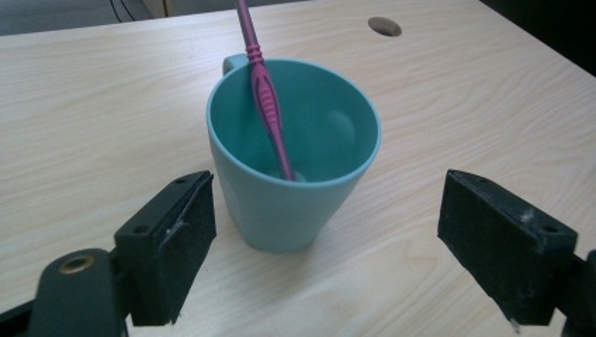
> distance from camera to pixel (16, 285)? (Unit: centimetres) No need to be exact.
That's 18 centimetres.
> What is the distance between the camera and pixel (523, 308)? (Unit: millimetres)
66 millimetres or so.
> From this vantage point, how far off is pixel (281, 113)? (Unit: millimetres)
That's 198 millimetres.
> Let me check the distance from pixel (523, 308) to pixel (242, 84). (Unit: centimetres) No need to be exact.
They're about 15 centimetres apart.
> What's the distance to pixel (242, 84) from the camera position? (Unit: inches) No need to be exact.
About 7 inches.
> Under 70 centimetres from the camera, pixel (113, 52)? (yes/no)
yes
